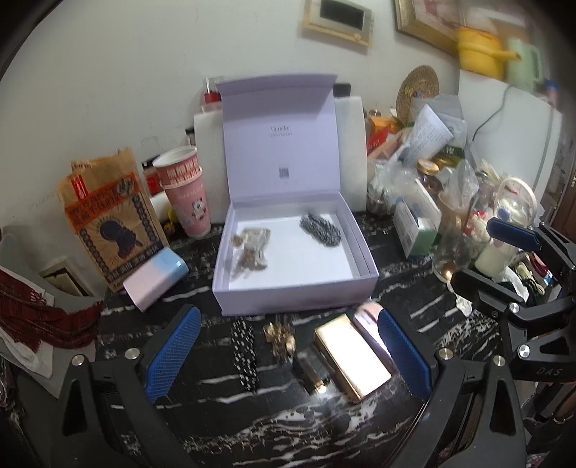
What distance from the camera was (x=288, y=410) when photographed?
20.4 cm

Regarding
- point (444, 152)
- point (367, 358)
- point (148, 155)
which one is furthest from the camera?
point (148, 155)

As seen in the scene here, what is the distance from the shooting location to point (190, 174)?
1.159ft

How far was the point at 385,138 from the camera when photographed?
1.366ft

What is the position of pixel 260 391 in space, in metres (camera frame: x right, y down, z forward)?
(-0.033, 0.180, 0.223)

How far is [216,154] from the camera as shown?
1.315 ft

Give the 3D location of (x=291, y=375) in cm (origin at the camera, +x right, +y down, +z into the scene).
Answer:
(0.5, 16.3, 23.9)

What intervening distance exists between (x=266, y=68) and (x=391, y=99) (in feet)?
1.548

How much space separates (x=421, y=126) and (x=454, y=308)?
0.435 m

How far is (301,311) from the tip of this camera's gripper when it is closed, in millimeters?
190

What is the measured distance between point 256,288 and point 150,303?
0.199 metres

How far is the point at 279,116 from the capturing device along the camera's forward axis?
1.240 ft

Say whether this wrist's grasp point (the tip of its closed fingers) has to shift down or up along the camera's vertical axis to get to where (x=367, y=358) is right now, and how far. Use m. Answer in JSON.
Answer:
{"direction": "down", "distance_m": 0.094}

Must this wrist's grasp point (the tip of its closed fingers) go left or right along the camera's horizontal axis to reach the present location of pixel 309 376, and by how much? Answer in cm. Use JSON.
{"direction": "right", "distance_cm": 2.4}

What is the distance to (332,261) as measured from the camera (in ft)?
1.225

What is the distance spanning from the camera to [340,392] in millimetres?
216

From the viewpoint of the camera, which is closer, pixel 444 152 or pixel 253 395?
pixel 253 395

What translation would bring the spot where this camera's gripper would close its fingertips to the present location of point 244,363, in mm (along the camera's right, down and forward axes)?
(-49, 106, 100)

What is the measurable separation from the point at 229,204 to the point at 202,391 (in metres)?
0.357

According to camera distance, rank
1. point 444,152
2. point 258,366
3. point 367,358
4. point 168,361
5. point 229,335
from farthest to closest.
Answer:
point 444,152 > point 229,335 > point 258,366 > point 367,358 > point 168,361

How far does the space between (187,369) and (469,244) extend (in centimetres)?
43.8

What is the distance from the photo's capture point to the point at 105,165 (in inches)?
9.19

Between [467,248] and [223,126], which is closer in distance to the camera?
[467,248]

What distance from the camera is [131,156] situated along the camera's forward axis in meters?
0.269

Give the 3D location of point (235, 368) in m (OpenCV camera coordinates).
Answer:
(-0.066, 0.161, 0.247)

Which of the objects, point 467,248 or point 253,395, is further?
point 467,248

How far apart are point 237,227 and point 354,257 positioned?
0.792 ft
